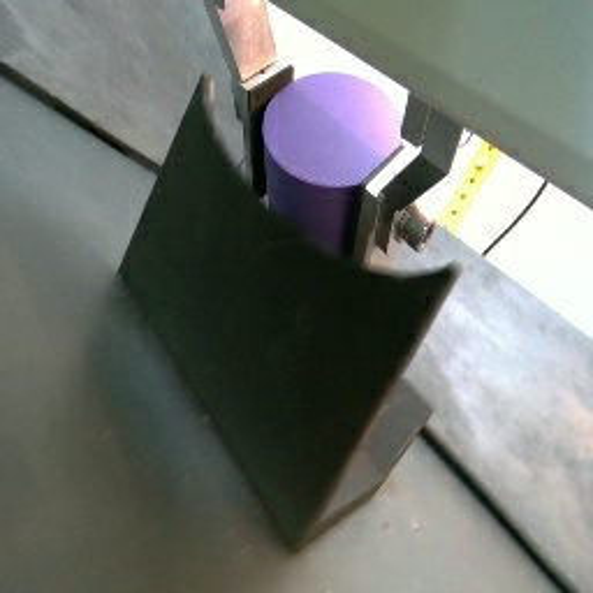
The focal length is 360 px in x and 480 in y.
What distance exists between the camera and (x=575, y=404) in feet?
1.027

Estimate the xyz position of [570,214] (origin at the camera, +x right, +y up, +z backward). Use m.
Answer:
(0.366, 0.083, -0.466)

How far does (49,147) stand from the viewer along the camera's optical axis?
22.5cm

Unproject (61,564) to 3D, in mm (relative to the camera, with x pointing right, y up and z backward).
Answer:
(-40, -35, -63)

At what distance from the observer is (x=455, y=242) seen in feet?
1.407

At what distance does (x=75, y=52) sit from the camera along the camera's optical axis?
314 millimetres

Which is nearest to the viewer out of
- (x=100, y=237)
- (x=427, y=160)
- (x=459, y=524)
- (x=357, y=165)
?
(x=427, y=160)

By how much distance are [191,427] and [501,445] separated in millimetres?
273

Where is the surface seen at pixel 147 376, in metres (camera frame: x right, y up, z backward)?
(-0.047, -0.019, -0.120)

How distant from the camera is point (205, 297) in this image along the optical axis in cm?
13.5

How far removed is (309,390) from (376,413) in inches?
0.81

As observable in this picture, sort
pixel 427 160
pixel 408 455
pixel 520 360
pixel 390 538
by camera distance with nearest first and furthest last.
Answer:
pixel 427 160, pixel 390 538, pixel 408 455, pixel 520 360

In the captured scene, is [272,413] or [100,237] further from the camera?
[100,237]

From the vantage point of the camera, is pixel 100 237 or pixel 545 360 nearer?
pixel 100 237

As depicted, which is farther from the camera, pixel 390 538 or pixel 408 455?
pixel 408 455

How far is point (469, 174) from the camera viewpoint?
49.6 cm

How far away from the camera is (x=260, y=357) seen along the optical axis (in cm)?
11.9

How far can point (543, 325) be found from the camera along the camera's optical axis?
0.362 m

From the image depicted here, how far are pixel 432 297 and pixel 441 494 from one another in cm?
17.4

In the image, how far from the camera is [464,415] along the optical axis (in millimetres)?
304

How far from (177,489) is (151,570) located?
20mm

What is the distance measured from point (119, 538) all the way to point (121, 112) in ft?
1.144

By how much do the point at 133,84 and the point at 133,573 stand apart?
1.237 ft
